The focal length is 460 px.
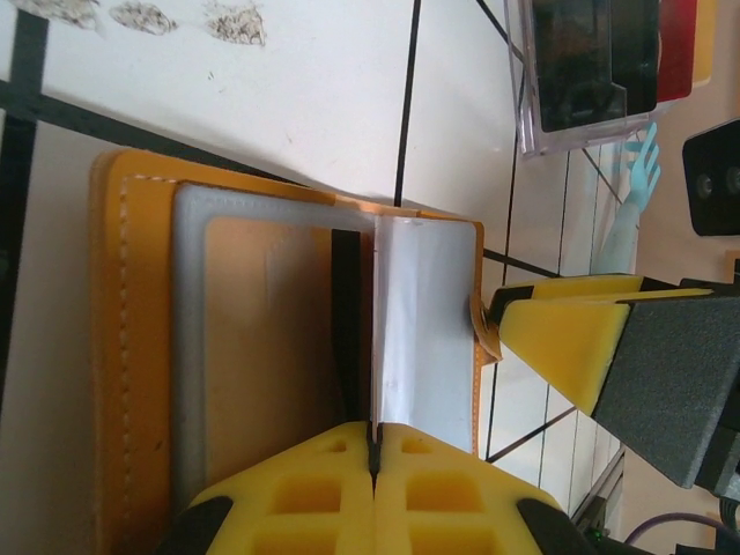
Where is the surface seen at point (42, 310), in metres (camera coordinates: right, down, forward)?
(-0.050, 0.005, 0.070)

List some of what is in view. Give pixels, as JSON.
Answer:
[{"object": "clear box", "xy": [526, 116]}]

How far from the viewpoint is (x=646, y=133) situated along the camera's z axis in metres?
0.44

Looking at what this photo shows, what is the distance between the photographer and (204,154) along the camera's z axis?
91 mm

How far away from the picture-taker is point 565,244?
317 millimetres

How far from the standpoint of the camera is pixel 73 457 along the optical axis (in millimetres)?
75

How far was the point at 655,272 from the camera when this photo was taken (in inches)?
25.47

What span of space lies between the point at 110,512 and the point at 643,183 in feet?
1.61

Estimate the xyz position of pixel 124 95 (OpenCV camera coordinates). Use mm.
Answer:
(-42, -32, 78)

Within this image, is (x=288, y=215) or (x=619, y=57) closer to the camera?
(x=288, y=215)

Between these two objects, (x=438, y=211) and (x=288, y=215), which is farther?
(x=438, y=211)

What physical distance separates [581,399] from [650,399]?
19 mm

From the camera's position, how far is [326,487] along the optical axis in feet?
0.23

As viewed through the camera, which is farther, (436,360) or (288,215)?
(436,360)

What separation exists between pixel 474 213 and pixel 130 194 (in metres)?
0.15

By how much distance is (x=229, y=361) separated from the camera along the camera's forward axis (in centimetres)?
8.4

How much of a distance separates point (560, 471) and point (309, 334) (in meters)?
0.32

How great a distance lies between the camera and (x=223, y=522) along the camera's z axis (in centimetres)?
5.9
